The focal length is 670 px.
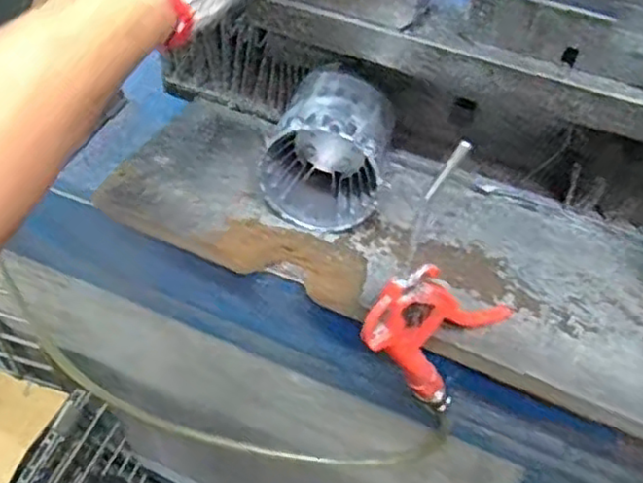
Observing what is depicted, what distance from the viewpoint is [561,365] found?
457mm

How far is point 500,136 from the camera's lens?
0.59 metres

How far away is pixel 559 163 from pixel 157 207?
1.111 ft

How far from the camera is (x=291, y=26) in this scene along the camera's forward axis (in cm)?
50.9

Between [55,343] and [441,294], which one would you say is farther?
[55,343]

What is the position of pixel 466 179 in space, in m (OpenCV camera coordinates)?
(0.128, -0.055, 0.600)

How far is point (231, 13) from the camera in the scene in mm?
566

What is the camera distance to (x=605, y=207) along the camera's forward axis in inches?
22.42

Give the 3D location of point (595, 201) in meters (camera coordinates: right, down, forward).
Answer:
(0.227, -0.033, 0.569)

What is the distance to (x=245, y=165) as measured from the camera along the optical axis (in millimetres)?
562

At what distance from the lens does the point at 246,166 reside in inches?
22.11

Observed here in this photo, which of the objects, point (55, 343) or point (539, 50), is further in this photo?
point (55, 343)

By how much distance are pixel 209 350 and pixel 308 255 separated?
0.36 meters

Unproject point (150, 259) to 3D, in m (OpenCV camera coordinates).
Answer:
(-0.145, 0.015, 0.563)

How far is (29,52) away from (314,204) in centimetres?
26.4

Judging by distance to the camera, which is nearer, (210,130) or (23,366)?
(210,130)

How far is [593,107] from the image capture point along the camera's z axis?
18.19 inches

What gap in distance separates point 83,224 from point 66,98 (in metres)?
0.24

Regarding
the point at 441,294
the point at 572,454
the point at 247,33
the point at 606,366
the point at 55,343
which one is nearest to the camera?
the point at 441,294

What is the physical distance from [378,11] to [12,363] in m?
0.59

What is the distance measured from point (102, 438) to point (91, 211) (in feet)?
1.42

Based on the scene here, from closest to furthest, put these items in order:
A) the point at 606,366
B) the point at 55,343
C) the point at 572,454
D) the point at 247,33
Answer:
the point at 606,366
the point at 572,454
the point at 247,33
the point at 55,343

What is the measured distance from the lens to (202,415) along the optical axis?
2.712ft
